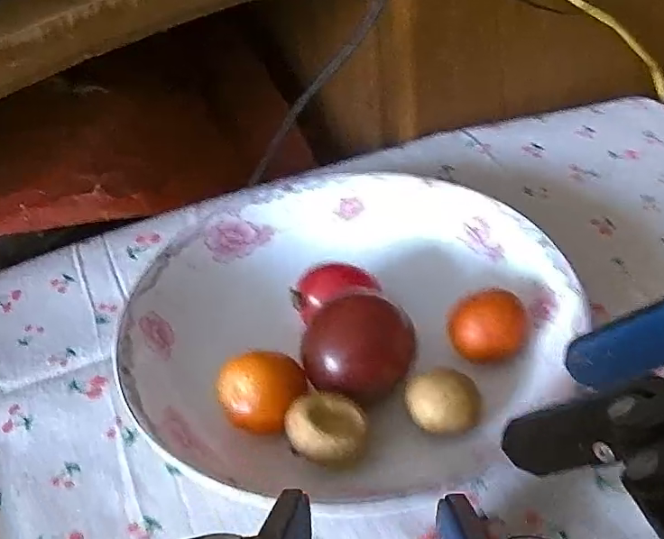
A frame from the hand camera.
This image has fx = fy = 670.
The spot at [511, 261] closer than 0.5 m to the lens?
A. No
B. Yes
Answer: B
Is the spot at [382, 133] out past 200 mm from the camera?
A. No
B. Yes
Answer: B
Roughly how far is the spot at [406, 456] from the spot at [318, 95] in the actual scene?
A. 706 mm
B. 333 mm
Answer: B
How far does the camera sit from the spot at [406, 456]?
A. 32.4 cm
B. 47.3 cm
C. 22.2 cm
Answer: C
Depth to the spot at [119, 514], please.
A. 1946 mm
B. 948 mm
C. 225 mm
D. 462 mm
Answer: C
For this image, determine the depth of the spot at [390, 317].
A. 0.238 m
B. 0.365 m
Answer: A
